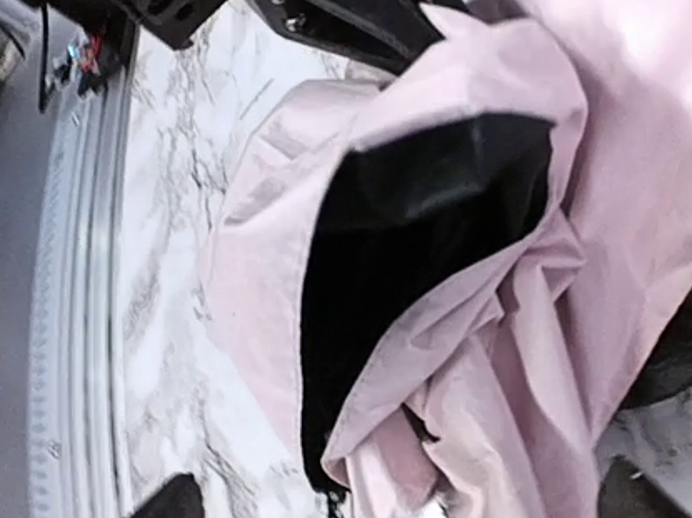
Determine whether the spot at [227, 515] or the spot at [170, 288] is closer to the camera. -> The spot at [227, 515].
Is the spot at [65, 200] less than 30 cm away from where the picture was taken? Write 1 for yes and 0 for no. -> 0
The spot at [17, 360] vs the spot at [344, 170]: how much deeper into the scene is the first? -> Around 31.3 cm.
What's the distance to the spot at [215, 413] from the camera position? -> Around 25.0 cm.
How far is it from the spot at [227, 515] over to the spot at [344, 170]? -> Around 19.8 cm.
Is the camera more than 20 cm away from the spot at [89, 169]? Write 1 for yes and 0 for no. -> 1
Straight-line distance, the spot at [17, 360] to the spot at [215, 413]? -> Around 24.6 cm.
